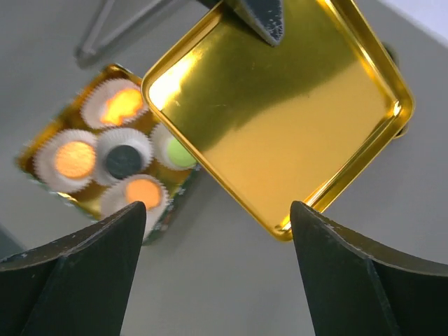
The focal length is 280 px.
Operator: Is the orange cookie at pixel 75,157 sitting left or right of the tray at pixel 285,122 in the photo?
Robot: Left.
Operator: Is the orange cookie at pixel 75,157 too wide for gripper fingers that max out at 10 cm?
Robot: No.
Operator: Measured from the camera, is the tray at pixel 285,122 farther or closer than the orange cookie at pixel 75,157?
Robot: Closer.
